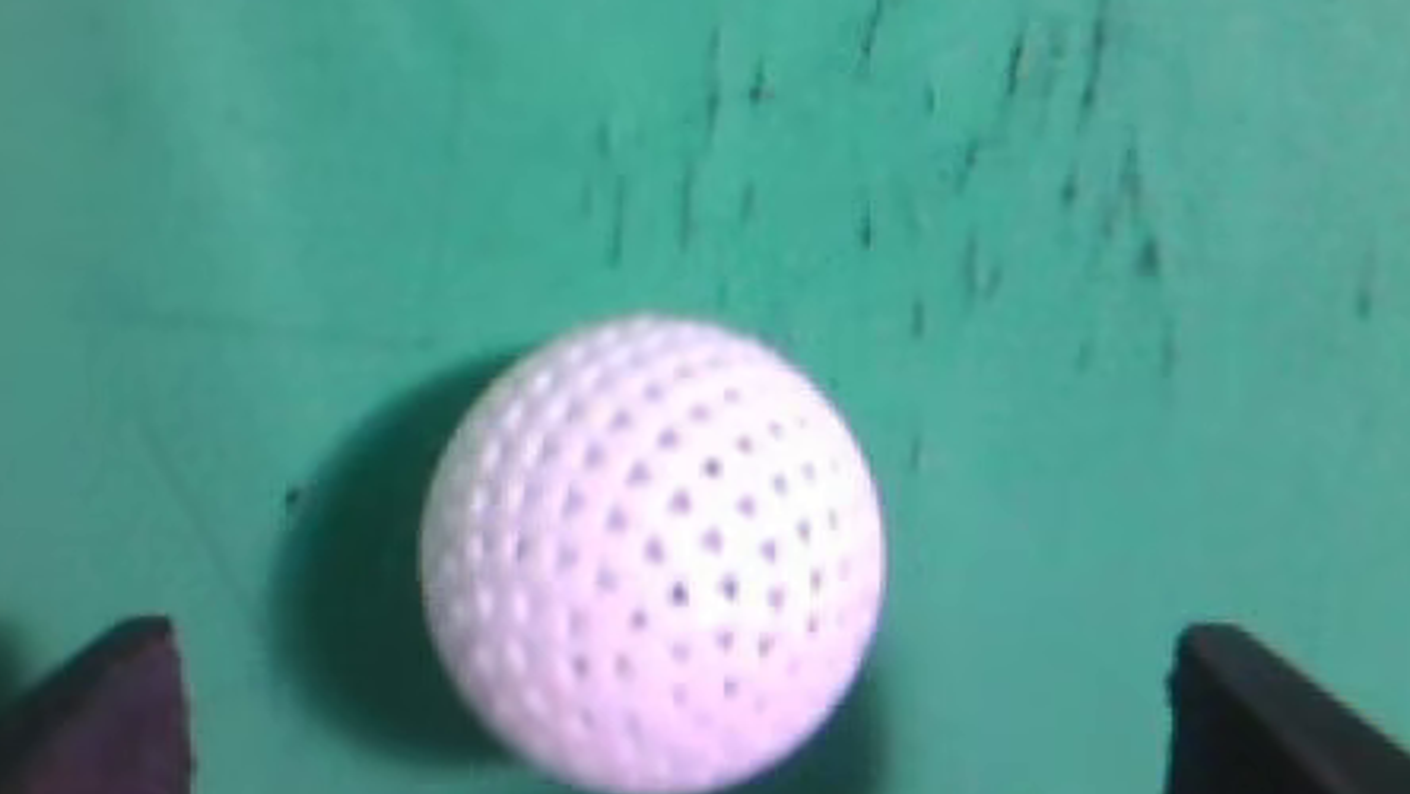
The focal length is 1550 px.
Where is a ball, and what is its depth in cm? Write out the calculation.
Pixel: (655, 525)
Opposite edges: (487, 392), (822, 726)
Span in the image = √((822 - 487)² + (726 - 392)²) = 473 px
Actual span ≈ 4.1 cm
Depth = focal length × actual span / span in the image = 1550 × 4.1 / 473 = 13.4 cm
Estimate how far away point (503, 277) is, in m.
0.161
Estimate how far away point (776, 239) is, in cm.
16.2
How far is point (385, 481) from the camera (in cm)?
16.5
